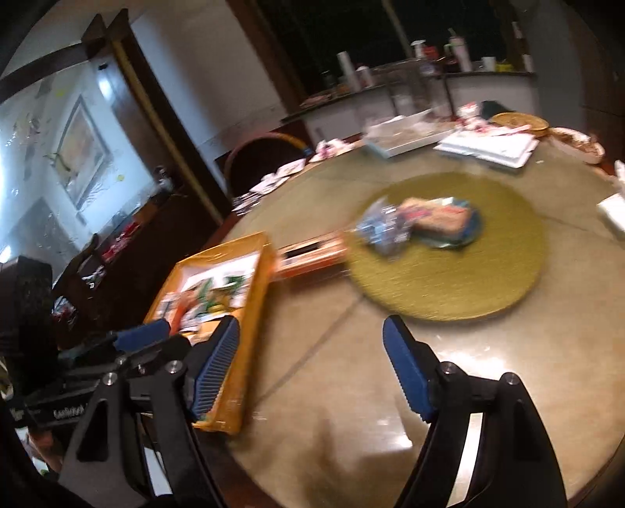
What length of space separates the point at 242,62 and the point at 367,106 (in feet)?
2.952

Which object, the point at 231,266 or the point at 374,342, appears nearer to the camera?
the point at 374,342

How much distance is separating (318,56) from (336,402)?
69.31 inches

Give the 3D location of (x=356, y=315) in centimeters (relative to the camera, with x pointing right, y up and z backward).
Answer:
(5.9, -7.2, -29.6)

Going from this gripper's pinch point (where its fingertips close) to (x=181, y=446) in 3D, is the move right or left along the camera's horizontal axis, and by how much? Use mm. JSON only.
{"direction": "left", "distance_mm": 35}

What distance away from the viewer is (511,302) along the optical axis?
18.9 cm

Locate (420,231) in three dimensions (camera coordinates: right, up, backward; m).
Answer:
(0.153, 0.037, -0.307)

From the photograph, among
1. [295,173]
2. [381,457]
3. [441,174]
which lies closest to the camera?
[381,457]

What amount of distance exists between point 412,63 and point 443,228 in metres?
1.412

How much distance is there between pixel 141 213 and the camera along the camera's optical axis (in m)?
1.057

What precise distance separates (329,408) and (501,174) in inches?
19.94

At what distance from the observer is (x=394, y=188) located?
0.434 meters

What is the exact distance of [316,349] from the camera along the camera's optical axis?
0.283 metres

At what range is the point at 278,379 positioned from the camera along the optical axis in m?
0.270

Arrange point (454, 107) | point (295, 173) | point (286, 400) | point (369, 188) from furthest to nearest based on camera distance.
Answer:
1. point (454, 107)
2. point (295, 173)
3. point (369, 188)
4. point (286, 400)

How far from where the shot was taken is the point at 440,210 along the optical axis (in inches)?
11.71

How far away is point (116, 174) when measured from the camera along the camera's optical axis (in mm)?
1000

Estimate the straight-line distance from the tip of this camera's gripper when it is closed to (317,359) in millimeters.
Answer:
166

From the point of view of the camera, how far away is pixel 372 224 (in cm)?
31.0

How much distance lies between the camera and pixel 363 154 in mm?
646

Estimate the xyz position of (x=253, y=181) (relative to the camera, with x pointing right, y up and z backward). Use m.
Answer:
(-0.442, 0.592, -1.767)

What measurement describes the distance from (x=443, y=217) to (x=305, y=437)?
0.316 metres

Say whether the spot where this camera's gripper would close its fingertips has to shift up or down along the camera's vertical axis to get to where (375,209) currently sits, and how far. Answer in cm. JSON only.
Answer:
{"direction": "up", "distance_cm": 10.1}

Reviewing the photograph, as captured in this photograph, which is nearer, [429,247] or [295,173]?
[429,247]

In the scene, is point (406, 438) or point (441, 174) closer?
point (406, 438)

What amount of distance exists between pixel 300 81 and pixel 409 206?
1.514m

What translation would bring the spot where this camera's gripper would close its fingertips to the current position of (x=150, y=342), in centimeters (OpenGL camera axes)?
(-14.2, -3.8, -3.9)
